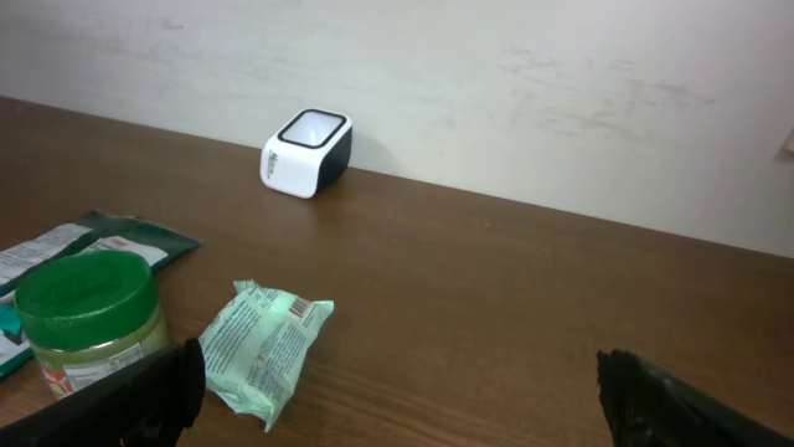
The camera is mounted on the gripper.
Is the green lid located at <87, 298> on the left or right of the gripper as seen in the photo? Left, that's it.
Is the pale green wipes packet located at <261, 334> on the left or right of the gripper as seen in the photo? Left, that's it.
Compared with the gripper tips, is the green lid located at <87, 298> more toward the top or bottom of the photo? The green lid located at <87, 298> is nearer the top of the photo than the gripper tips.
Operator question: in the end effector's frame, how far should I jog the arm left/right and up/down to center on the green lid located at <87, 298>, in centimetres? The in-plane displacement from the gripper axis to the green lid located at <87, 298> amounts to 15.9 cm to the left and 5.1 cm down.
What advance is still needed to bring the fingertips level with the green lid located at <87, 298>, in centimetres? Something like 9.9 cm.
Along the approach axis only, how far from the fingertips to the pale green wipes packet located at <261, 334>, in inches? Roughly 5.8 in ahead of the tips.
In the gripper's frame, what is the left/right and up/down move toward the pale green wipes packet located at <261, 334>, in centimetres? Shift 9.2 cm to the left and 11.4 cm down.
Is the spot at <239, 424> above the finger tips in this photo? No.
